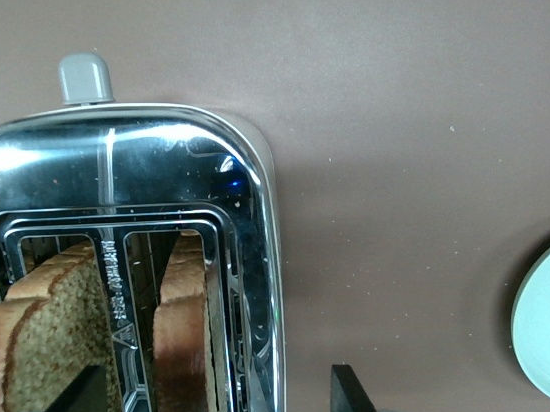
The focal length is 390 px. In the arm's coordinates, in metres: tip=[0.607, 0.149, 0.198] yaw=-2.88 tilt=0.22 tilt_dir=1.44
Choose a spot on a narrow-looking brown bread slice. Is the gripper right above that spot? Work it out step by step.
Narrow-looking brown bread slice: at (33, 340)
Spot straight below the gripper: (219, 373)
Gap right in the image ~ -0.081 m
Gap up in the image ~ 0.013 m
Image right, in the arm's axes = (cos(yaw), sin(yaw)) = (cos(-2.88), sin(-2.88)) = (-0.966, -0.259)
Image up, in the arm's axes = (-sin(yaw), cos(yaw)) = (0.259, -0.966)
Move = gap right * image right + gap up * image up = -0.081 * (-0.966, -0.259) + 0.013 * (0.259, -0.966) = (0.082, 0.008) m
New position = tip + move = (0.607, 0.149) + (0.082, 0.008) = (0.689, 0.157) m
Length of the move = sqrt(0.082**2 + 0.008**2) = 0.082 m
Lined up (within 0.02 m)? 0.082 >= 0.02, so no
